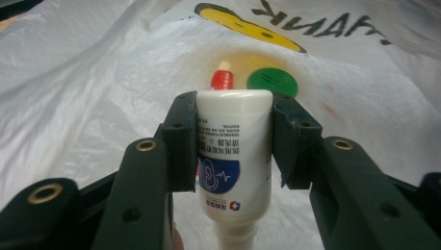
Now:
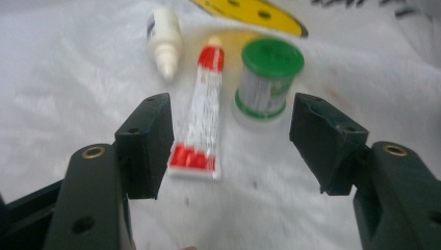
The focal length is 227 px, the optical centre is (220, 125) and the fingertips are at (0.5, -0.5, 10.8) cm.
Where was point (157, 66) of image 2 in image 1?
[176, 88]
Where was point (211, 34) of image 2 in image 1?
[221, 56]
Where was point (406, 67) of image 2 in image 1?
[396, 81]
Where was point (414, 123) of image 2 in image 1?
[400, 134]
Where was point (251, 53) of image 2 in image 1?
[255, 79]
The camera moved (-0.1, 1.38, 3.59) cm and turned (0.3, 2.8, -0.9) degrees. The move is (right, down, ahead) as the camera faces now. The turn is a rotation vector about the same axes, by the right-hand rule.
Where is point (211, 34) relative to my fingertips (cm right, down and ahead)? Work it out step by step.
Same point in image 1: (221, 56)
Lens distortion: small
Corrected for the turn = (221, 56) rotated by (-0.3, -2.8, 0.9) degrees = (211, 57)
Shift in y = 57 - 34 = 23 px
Pixels from centre = 57 - 125 = -68 px
Depth = (focal length * move down - pixels from centre * move ahead) / shift = (227 * 1.38 - (-68) * 3.59) / 23 = (313.26 - (-244.12)) / 23 = 557.38 / 23 = 24.2 cm
Right of the camera = (x - centre x) * depth / focal length = (211 - 220) * 24.2 / 227 = -1.0 cm
Down from the camera = (y - centre y) * depth / focal length = (34 - 125) * 24.2 / 227 = -9.7 cm
From the fingertips = (right, down, depth) - fingertips = (-1.0, -9.7, 24.2) - (0.5, -0.5, 10.8) = (-1.5, -9.2, 13.4) cm
Would closing now pinch that exact spot? no
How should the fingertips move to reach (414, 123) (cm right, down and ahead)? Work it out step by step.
Same point in image 1: (400, 134)
Lens distortion: small
Corrected for the turn = (400, 134) rotated by (-0.3, -2.8, 0.9) degrees = (382, 137)
Shift in x = 382 - 414 = -32 px
Pixels from centre = 382 - 220 = 162 px
Depth = (focal length * move right - pixels from centre * move ahead) / shift = (227 * (-0.1) - 162 * 3.59) / (-32) = (-22.7 - 581.58) / (-32) = -604.28 / (-32) = 18.9 cm
Right of the camera ~ 16.3 cm
Down from the camera ~ -0.2 cm
From the fingertips = (right, down, depth) - fingertips = (16.3, -0.2, 18.9) - (0.5, -0.5, 10.8) = (15.8, 0.3, 8.1) cm
Would closing now pinch that exact spot? no
